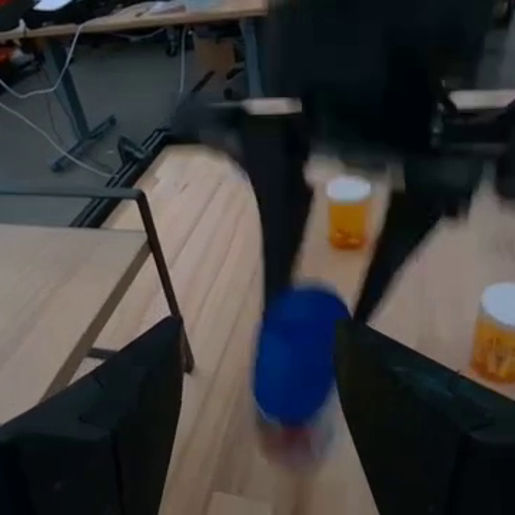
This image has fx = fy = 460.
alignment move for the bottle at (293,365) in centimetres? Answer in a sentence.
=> In its own frame, the gripper should go toward the bottle at (293,365) by 1.9 centimetres to the right and 5.3 centimetres down.
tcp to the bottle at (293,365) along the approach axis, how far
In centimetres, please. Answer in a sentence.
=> The fingertips would draw even with the bottle at (293,365) after a forward move of 7.2 centimetres.
